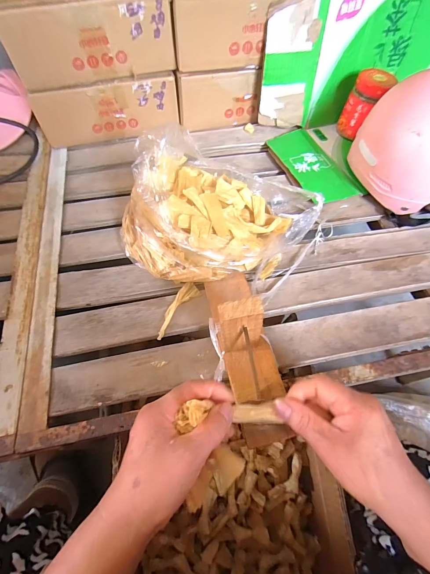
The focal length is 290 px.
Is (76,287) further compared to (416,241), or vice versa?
(416,241)

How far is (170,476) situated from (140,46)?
61.2cm

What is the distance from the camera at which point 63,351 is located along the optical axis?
0.386 m

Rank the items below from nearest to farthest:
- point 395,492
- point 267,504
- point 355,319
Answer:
point 395,492, point 355,319, point 267,504

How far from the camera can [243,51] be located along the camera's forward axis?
507 millimetres

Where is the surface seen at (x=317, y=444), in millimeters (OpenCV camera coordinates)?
(84, 130, 237)

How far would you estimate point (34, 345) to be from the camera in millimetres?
386

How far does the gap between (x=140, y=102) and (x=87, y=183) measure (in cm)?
18.4

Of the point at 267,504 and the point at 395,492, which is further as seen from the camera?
the point at 267,504

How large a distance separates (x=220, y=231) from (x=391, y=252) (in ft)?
0.958

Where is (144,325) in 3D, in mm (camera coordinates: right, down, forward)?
(-98, 53, 400)

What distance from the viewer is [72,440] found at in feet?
1.099

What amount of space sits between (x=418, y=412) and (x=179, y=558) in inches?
21.32

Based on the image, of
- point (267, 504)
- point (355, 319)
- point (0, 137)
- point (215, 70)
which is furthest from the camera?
point (0, 137)

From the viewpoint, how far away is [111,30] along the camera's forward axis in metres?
0.458

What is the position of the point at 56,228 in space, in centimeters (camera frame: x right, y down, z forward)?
(-26.7, -9.8, 48.7)

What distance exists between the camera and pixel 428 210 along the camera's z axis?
1.613 feet

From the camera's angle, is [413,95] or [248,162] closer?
[413,95]

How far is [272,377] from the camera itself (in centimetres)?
34.1

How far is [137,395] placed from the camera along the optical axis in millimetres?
353

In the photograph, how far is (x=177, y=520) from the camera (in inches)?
17.92

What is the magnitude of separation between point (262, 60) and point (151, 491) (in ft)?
2.141

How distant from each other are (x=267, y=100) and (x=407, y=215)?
0.337 m
